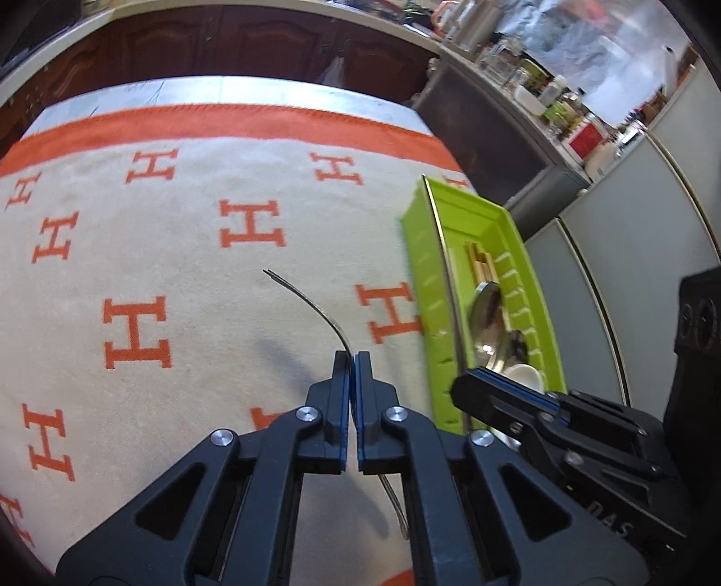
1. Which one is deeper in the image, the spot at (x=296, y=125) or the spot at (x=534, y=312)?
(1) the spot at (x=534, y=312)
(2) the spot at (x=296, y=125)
(2) the spot at (x=296, y=125)
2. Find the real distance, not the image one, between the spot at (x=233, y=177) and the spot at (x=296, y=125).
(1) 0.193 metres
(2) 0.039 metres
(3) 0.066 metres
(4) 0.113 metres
(4) 0.113 metres
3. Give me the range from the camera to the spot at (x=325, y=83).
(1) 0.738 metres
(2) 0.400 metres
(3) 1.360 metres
(1) 0.738 metres
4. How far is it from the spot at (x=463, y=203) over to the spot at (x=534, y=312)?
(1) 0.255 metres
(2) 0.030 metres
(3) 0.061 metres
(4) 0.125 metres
(4) 0.125 metres
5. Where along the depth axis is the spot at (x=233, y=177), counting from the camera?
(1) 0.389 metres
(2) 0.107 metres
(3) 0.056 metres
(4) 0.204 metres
(4) 0.204 metres
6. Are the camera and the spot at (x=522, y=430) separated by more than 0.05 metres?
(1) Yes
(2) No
(1) Yes
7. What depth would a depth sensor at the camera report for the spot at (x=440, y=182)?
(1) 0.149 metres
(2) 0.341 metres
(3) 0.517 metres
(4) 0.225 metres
(4) 0.225 metres
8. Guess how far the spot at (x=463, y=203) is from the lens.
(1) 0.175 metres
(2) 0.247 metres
(2) 0.247 metres
